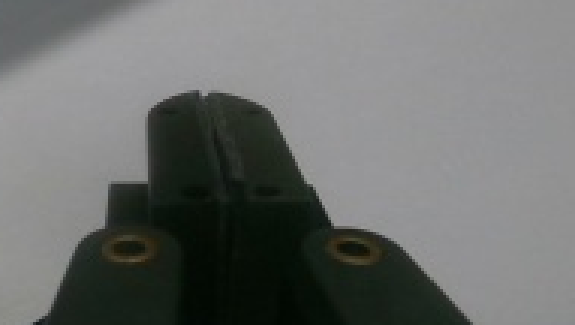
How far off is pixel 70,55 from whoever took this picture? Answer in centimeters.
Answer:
23.0 cm
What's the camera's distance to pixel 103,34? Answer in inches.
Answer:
9.4 in
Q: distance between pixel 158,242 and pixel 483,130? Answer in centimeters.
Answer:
17.5 cm
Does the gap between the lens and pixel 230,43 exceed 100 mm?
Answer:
Yes
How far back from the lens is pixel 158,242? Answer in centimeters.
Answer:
7.9 cm
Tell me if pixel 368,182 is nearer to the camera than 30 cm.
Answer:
Yes
